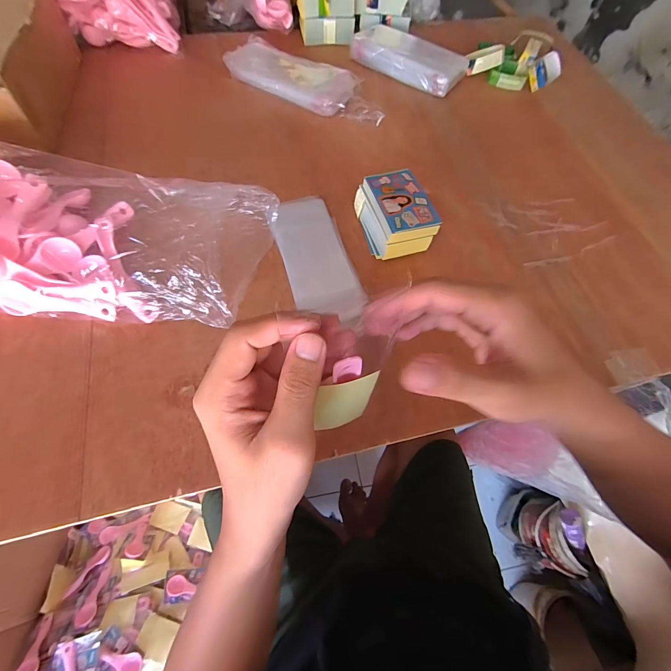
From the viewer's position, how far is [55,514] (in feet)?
0.935

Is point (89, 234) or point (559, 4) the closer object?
point (89, 234)

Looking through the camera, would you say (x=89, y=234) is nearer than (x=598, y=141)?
Yes

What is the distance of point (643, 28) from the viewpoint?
102.9 centimetres

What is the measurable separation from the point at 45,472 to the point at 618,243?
0.691 metres

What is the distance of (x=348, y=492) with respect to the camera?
0.993 metres

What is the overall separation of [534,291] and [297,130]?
0.424 meters

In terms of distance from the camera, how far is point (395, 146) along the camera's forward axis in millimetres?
531

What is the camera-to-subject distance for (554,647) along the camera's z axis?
1.003 m

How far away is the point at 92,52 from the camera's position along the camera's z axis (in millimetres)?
612

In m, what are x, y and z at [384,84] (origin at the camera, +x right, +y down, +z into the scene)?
(0.088, -0.448, 0.614)

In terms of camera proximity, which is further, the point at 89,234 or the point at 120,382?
the point at 89,234

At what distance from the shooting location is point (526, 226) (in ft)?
1.537

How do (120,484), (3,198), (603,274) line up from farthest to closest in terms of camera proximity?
1. (603,274)
2. (3,198)
3. (120,484)

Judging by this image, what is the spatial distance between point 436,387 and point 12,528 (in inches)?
13.87

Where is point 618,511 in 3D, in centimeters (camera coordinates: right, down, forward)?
(23.5, 14.6, 28.7)

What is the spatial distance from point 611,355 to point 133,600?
3.154 ft

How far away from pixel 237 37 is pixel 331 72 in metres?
0.250

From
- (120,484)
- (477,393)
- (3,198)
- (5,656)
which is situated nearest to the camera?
(477,393)

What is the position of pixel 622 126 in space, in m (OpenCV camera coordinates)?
(0.492, -0.357, 0.590)

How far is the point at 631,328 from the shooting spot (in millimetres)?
398

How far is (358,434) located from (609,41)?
1615 millimetres

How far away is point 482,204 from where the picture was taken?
1.593 ft
